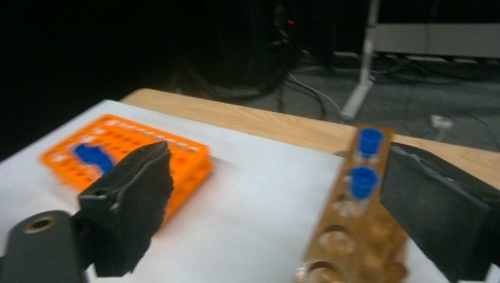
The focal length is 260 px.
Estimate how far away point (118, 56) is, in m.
1.298
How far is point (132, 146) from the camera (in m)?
0.358
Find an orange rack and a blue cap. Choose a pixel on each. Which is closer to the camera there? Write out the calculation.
Orange rack: pixel (113, 132), depth ≈ 39.7 cm
Blue cap: pixel (363, 175), depth ≈ 16.1 cm
Depths: 16.1 < 39.7
Closer: blue cap
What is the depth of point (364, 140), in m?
0.186
